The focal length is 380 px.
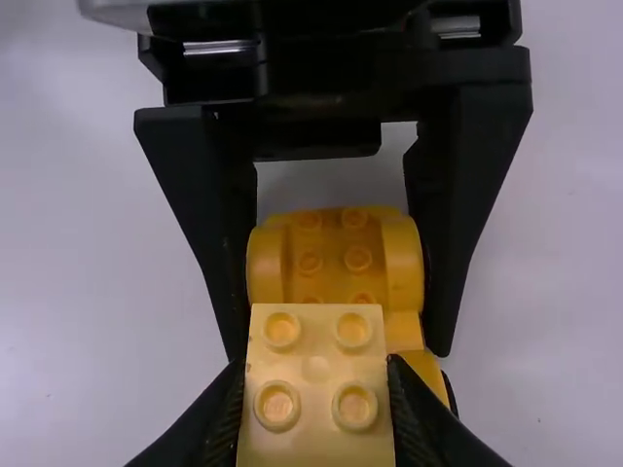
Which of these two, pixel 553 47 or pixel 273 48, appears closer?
pixel 273 48

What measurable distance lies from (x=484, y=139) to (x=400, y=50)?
0.03m

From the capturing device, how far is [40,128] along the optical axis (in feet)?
0.69

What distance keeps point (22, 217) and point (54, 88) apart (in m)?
0.10

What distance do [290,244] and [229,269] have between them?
28mm

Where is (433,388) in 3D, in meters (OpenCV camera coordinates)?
(0.031, 0.039, 0.099)

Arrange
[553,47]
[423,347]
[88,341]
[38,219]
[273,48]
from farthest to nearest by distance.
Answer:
[553,47] > [38,219] > [88,341] > [423,347] > [273,48]

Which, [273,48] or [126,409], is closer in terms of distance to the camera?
[273,48]

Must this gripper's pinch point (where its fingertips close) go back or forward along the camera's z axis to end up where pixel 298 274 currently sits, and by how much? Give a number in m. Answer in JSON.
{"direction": "forward", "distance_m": 0.031}

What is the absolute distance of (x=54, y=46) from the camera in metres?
0.25

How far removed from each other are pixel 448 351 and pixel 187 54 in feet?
0.39

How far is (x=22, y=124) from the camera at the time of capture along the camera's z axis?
21.5 centimetres

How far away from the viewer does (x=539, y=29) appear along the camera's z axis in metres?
0.22

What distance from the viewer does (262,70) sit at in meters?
0.10

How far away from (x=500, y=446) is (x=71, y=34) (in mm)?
335

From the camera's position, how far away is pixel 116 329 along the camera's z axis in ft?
0.48

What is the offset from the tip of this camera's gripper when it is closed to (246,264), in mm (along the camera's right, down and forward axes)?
(-22, -26, 29)

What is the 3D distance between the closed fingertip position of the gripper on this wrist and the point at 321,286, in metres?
0.04

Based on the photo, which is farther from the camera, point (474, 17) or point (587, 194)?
point (587, 194)

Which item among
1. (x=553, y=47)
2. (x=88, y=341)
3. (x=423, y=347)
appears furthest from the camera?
(x=553, y=47)

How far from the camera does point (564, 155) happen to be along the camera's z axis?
6.76 inches

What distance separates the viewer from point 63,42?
255mm

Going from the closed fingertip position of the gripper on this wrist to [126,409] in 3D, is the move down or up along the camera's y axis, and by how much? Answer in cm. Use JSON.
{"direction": "down", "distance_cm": 2.4}

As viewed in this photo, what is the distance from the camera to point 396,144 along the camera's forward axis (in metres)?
0.18

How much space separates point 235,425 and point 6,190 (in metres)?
0.19

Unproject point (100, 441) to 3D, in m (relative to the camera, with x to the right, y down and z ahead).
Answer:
(-0.071, 0.068, 0.126)

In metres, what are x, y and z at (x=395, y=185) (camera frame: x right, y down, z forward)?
(0.037, -0.024, 0.171)
